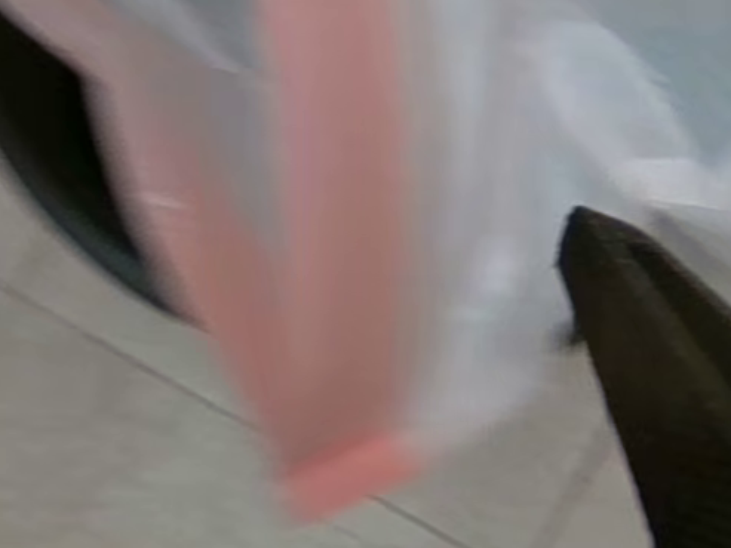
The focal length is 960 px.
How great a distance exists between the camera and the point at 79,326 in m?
0.51

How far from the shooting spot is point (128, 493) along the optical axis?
50.4 centimetres

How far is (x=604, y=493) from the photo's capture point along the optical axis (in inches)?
19.13

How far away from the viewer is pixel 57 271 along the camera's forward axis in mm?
512

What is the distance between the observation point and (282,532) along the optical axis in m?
0.50

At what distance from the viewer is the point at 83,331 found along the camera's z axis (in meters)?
0.51

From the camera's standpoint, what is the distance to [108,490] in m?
0.51

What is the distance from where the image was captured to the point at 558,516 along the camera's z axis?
486 millimetres

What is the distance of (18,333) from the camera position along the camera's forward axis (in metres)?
0.51
